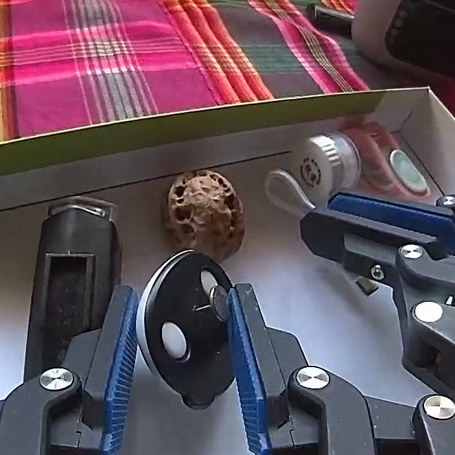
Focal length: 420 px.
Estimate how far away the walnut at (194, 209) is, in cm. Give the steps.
Actual size ≈ 2.8 cm
Edge pixels: (163, 200), (243, 225)
Apparent size = √((243 - 163)² + (225 - 200)²) = 84 px
Depth = focal length · actual size / apparent size = 420 · 2.8 / 84 = 14.0 cm
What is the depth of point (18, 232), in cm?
14.5
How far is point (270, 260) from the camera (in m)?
0.158
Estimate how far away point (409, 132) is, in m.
0.212
